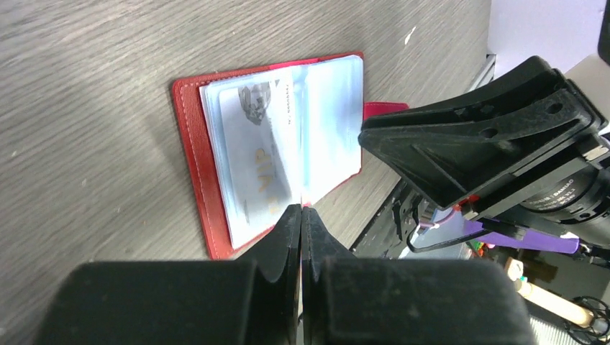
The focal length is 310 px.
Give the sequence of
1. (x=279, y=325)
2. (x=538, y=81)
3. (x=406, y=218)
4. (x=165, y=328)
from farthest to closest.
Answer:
(x=406, y=218), (x=538, y=81), (x=279, y=325), (x=165, y=328)

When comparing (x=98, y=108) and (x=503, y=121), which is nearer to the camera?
(x=98, y=108)

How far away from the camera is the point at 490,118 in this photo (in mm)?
192

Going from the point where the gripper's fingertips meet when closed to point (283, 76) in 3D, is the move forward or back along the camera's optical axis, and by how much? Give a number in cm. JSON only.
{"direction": "forward", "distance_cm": 3.5}

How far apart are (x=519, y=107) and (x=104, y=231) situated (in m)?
0.250

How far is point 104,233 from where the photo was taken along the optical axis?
0.442 feet

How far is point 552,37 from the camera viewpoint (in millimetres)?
502

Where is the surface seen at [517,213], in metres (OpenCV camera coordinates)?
(0.227, 0.043, 0.329)

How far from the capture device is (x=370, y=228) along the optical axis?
34.1 centimetres

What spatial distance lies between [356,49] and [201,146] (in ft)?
0.495

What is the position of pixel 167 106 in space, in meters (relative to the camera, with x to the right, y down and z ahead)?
(-0.063, -0.031, 0.142)

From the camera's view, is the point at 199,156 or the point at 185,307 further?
the point at 199,156

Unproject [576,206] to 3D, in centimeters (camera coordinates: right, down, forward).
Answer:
(18.1, 2.2, 20.4)

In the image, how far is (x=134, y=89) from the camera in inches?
5.12

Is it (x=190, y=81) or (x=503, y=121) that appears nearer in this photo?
(x=190, y=81)

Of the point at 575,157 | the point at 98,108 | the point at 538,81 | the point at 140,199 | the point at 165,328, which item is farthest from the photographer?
the point at 538,81

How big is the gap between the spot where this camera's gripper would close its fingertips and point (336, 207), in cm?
13.1

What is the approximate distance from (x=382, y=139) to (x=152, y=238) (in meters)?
0.151

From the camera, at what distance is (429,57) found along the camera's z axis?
352 millimetres

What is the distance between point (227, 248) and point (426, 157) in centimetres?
14.1

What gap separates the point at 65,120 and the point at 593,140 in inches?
9.67

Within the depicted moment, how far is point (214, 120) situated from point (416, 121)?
0.141m

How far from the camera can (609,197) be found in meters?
0.202

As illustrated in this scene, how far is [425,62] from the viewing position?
0.346 metres

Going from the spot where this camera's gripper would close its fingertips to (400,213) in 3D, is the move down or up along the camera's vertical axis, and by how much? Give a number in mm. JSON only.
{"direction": "down", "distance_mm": 30}

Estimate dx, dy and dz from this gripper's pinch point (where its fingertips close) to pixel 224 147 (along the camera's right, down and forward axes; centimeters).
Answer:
(-3.9, -3.2, 1.3)

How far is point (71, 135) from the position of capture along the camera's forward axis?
0.117 m
